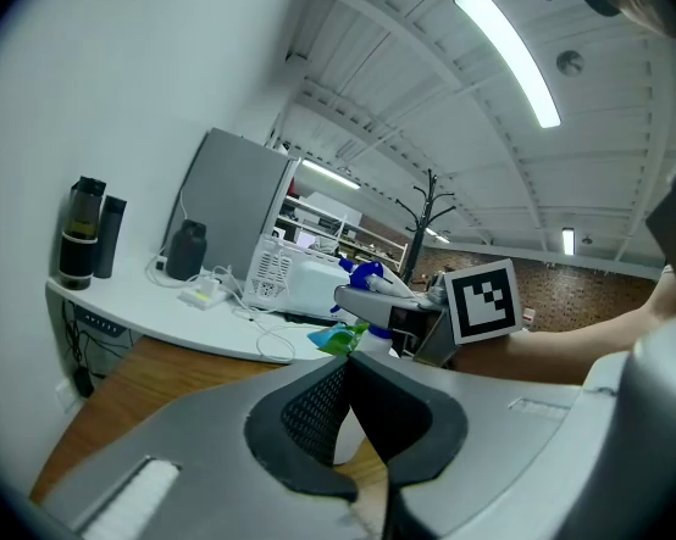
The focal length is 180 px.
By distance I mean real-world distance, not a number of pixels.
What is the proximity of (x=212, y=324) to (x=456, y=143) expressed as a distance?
9.343ft

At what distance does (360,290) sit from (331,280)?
0.44 m

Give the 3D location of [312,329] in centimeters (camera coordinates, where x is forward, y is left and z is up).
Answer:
(60.4, 8.3, -20.1)

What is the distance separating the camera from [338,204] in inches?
164.69

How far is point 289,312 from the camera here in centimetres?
63.6

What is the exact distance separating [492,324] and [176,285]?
2.419ft

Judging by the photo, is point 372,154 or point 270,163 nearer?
point 270,163

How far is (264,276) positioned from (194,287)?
0.23m

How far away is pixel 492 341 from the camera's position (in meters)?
0.13

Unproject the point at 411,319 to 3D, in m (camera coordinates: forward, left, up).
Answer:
(0.173, -0.073, -0.050)

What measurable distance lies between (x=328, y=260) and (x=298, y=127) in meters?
3.08

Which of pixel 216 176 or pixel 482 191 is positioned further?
pixel 482 191

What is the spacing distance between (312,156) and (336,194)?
982 millimetres

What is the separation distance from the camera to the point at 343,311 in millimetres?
698

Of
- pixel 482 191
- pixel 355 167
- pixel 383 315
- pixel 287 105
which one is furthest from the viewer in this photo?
pixel 355 167

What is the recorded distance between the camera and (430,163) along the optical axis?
2415 millimetres

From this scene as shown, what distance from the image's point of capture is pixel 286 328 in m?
0.55

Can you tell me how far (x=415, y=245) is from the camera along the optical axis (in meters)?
1.05

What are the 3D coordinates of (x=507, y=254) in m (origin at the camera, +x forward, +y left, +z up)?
(3.568, -4.149, 0.319)

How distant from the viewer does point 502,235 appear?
355.8 centimetres

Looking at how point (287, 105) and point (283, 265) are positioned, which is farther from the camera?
point (287, 105)

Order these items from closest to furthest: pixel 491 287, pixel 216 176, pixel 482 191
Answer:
pixel 491 287 < pixel 216 176 < pixel 482 191

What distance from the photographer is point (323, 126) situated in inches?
92.44
